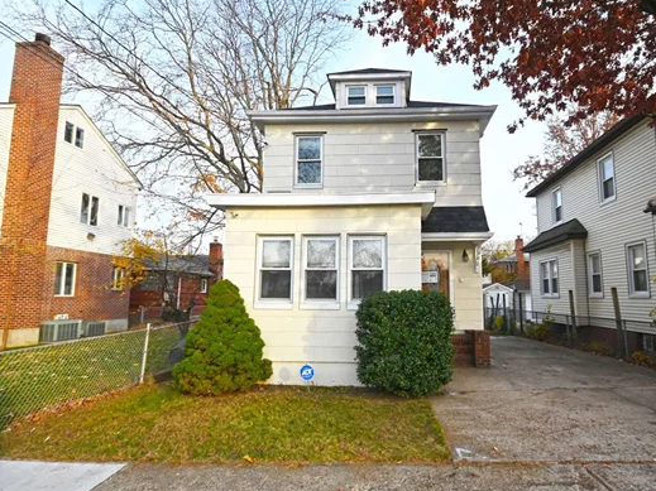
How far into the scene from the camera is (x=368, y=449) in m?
4.48

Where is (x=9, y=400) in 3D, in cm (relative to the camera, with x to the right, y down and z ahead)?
(-440, 218, 623)

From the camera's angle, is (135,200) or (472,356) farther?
(135,200)

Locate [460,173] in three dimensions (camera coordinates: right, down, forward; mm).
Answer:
(3483, -1873, 10286)

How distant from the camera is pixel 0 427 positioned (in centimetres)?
563

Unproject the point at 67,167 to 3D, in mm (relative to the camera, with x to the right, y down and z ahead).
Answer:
(-9825, -2992, 16803)

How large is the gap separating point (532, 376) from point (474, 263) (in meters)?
2.91

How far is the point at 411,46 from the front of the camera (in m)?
6.71

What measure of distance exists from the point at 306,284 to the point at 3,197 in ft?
39.4

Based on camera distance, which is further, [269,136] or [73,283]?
[73,283]

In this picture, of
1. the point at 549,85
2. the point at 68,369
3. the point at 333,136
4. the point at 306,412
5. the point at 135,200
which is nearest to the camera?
the point at 306,412

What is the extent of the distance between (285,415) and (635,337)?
35.2ft

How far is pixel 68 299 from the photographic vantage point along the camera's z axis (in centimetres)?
1681

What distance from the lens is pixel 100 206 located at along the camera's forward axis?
18.8 meters

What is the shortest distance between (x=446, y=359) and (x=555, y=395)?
76.6 inches

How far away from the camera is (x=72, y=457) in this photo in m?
4.79

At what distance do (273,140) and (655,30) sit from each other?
8681 mm

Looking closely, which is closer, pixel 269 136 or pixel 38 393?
pixel 38 393

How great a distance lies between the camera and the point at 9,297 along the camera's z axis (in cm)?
1371

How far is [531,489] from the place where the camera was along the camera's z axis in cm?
346

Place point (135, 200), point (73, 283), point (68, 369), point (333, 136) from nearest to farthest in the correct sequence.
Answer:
1. point (68, 369)
2. point (333, 136)
3. point (73, 283)
4. point (135, 200)

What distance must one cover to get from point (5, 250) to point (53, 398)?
365 inches

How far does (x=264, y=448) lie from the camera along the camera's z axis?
469 centimetres
